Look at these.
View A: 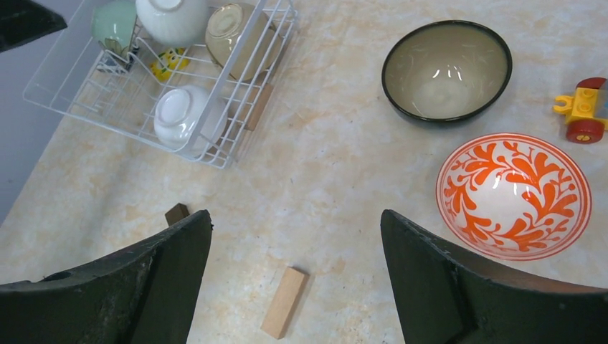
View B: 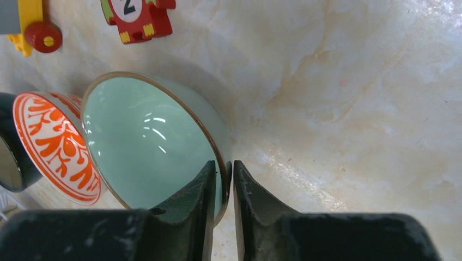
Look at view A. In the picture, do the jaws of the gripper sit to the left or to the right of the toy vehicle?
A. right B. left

B

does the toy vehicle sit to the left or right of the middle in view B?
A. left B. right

A

